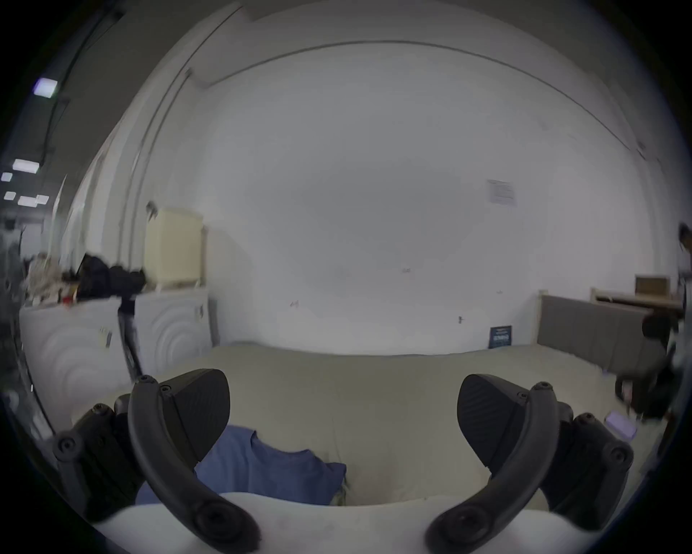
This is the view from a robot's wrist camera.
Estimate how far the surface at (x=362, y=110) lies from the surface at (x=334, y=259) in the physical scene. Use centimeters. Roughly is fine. 109 cm
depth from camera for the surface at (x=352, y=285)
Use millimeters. 1130 mm
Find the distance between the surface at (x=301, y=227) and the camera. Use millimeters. 1160 mm
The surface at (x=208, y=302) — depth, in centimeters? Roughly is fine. 126 cm
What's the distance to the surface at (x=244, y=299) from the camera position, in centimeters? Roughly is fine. 122 cm
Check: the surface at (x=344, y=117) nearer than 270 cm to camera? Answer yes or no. yes
